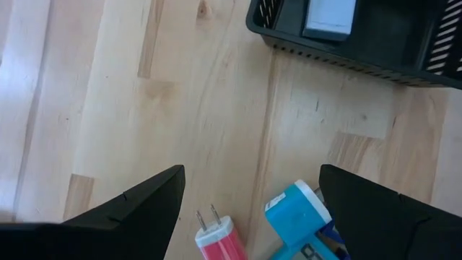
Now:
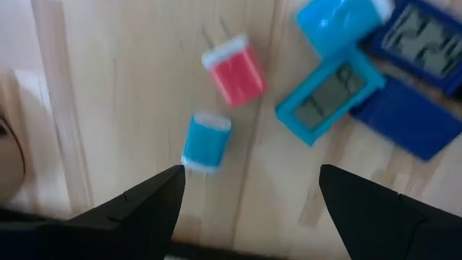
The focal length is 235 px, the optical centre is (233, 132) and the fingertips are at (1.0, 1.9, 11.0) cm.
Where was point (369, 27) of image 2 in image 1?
[318, 226]
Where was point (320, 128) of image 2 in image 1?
out of view
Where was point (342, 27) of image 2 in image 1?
[299, 226]
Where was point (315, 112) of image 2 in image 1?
out of view
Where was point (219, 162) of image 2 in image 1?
out of view
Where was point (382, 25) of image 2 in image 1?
[327, 223]
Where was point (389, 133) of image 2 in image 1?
out of view
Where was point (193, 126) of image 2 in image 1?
out of view
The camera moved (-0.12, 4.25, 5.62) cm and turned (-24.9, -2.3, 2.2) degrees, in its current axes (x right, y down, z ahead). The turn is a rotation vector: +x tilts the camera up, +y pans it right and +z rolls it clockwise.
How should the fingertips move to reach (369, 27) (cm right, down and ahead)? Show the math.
Same point in image 1: (318, 226)
Lens distortion: small
With the camera's turn undone = (318, 226) rotated by (24.9, 2.3, -2.2) degrees = (324, 117)
Parallax in y = 117 - 27 = 90 px
Pixels from centre = 117 - 132 = -15 px
Depth = (focal length * move down - pixels from centre * move ahead) / parallax = (235 * 4.25 - (-15) * 5.62) / 90 = (998.75 - (-84.3)) / 90 = 1083.05 / 90 = 12.0 cm
Right of the camera ~ 7.1 cm
Down from the camera ~ -5.4 cm
Offset = (right, down, depth) - fingertips = (7.1, -5.4, 12.0) - (1.0, 1.9, 11.0) = (6.1, -7.3, 1.0) cm
Is that point where the fingertips would close? no
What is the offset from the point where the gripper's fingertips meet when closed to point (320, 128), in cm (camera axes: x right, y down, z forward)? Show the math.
Same point in image 1: out of view, so can't triangulate
Depth ~ 15.8 cm
Right of the camera = (x - centre x) * depth / focal length = (320 - 233) * 15.8 / 235 = 5.8 cm
Down from the camera = (y - centre y) * depth / focal length = (128 - 132) * 15.8 / 235 = -0.3 cm
Offset = (right, down, depth) - fingertips = (5.8, -0.3, 15.8) - (1.0, 1.9, 11.0) = (4.8, -2.2, 4.8) cm
Is that point where the fingertips would close? no
